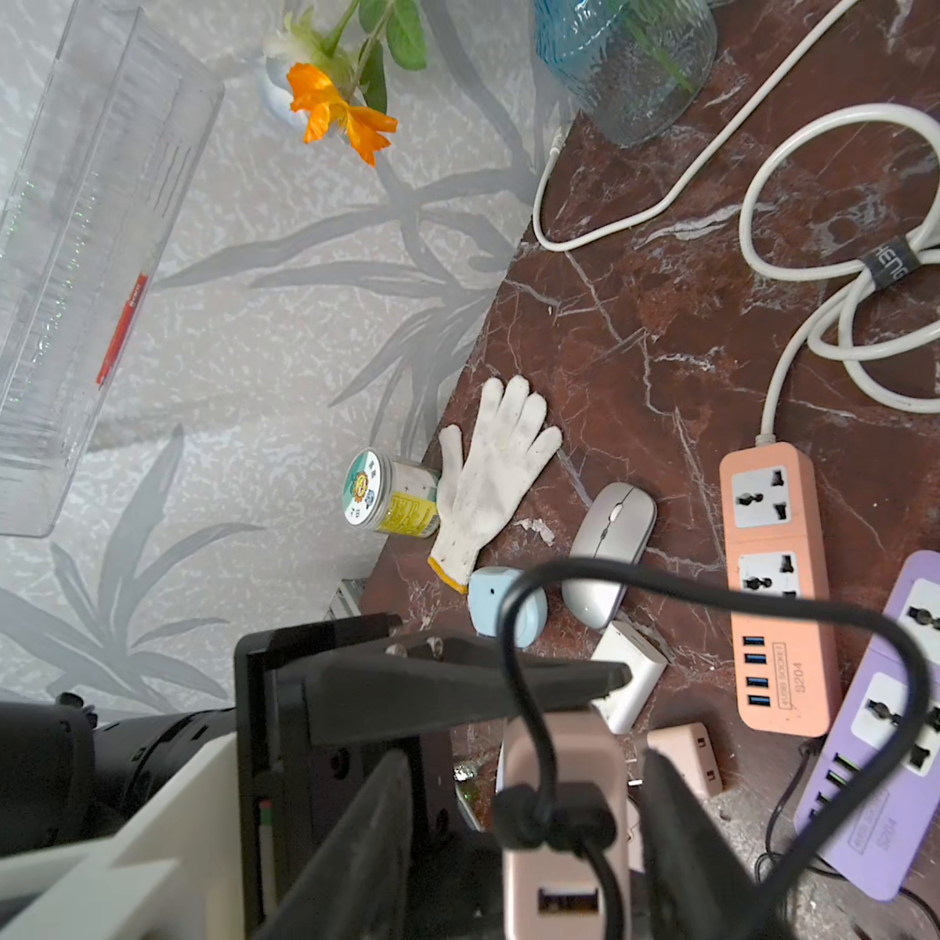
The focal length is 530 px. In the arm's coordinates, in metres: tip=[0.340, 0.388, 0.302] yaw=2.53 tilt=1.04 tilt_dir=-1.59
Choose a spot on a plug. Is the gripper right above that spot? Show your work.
Plug: pixel (551, 812)
Going straight down, the gripper lands at: (591, 762)
Offset right in the picture ≈ -0.004 m
Offset up in the picture ≈ -0.008 m
Picture right, in the arm's axes = (cos(yaw), sin(yaw)) = (cos(2.53), sin(2.53)) = (-0.819, 0.574)
Picture up, in the arm's axes = (-sin(yaw), cos(yaw)) = (-0.574, -0.819)
Move = offset right × picture right + offset up × picture up = -0.004 × (-0.819, 0.574) + (-0.008) × (-0.574, -0.819) = (0.008, 0.004) m
Goal = tip + move = (0.340, 0.388) + (0.008, 0.004) = (0.348, 0.392) m
Distance to move = √(0.008² + 0.004²) = 0.009 m
Lined up (within 0.02 m)? 0.009 < 0.02, so yes
